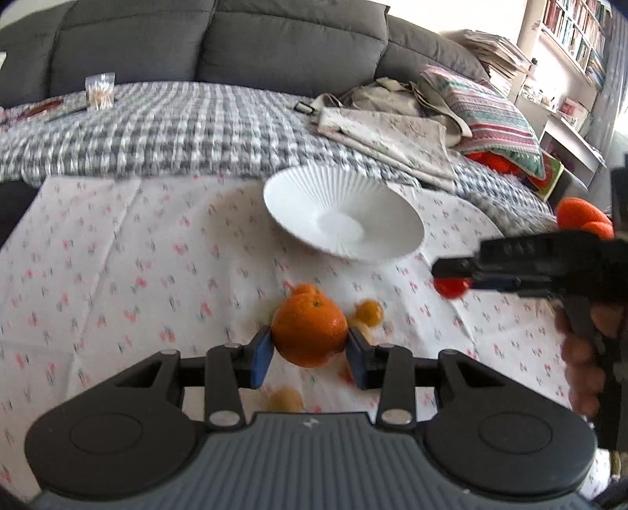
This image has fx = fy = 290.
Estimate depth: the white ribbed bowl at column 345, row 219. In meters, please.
0.408 meters
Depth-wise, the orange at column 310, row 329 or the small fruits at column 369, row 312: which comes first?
the orange
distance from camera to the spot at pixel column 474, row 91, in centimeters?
64.6 centimeters
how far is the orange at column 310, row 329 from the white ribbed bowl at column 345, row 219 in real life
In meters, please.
0.298 meters
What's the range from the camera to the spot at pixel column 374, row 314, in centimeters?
26.9 centimeters
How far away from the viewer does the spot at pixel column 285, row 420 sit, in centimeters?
6.0 centimeters
